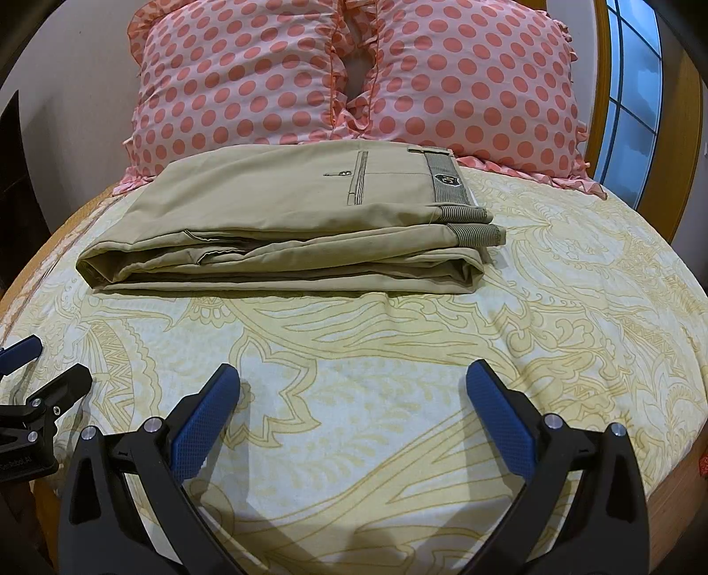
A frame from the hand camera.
Operator: Along the viewing direction, how far away is the spot at pixel x=248, y=325?
Robot: 5.3 inches
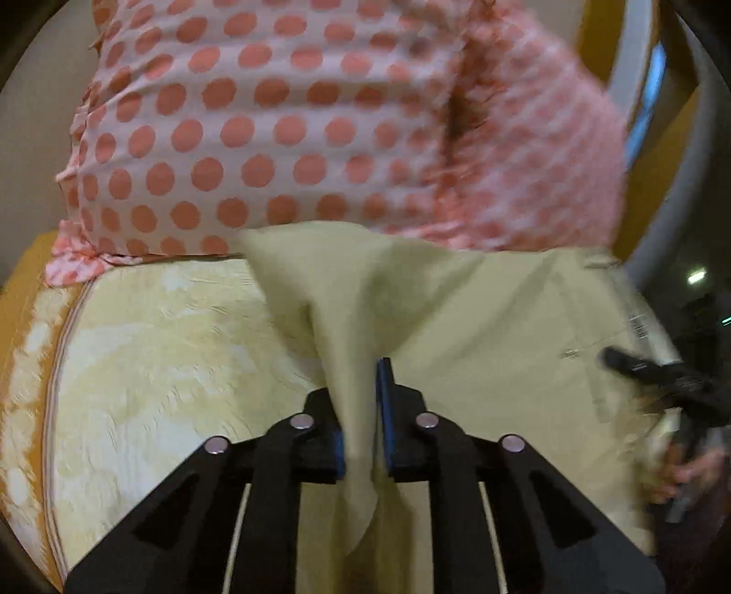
Operator: Along the viewing direction, how far away is the spot at pixel x=309, y=421?
Robot: 3.1 inches
